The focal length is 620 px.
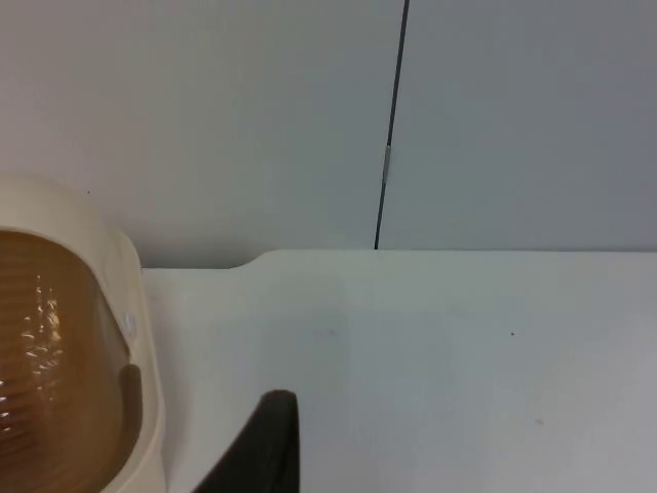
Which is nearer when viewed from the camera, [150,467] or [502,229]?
[150,467]

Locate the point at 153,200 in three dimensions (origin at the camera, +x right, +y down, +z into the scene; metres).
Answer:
(-0.176, -0.064, 0.635)

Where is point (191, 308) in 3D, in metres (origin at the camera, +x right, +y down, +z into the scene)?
(-0.137, 0.045, 0.632)

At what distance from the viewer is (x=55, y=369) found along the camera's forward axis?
1.210 feet

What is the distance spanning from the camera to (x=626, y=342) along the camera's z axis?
617 mm

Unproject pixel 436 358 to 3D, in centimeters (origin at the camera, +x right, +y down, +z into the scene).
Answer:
(10.4, 9.0, 59.8)

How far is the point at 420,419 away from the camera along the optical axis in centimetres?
55.4

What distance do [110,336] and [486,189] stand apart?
0.394 m

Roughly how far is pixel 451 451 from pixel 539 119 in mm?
304

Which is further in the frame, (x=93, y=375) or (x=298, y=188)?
(x=298, y=188)

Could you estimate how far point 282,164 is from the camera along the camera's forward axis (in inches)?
23.68

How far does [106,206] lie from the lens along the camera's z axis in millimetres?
640

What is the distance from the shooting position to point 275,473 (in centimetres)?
8.2

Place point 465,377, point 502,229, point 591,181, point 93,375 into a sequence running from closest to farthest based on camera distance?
point 93,375 → point 465,377 → point 591,181 → point 502,229

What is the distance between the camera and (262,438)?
93mm

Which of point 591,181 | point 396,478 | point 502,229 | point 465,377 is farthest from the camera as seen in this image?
point 502,229

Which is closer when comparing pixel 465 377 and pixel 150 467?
pixel 150 467

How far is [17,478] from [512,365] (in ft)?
1.395

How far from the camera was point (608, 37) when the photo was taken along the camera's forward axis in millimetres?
509

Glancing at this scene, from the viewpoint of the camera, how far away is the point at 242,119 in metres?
0.561

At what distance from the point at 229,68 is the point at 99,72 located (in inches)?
4.25

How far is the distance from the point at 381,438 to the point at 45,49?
0.424m

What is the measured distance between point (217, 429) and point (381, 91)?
32.5cm
